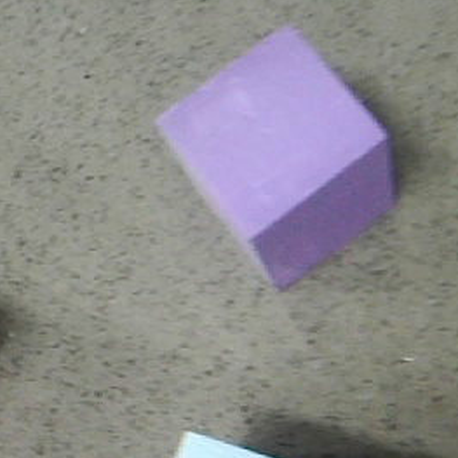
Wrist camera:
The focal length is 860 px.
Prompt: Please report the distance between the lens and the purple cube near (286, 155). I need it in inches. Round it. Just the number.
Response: 12

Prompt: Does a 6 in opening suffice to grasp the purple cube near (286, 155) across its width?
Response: yes

